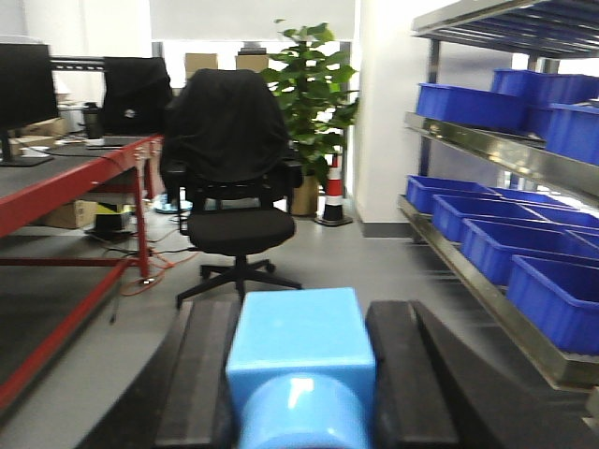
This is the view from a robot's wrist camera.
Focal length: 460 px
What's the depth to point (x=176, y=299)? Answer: Around 221cm
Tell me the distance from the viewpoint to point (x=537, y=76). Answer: Around 216cm
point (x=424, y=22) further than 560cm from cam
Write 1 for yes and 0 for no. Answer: 0
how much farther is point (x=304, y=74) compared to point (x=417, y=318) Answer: Around 298cm
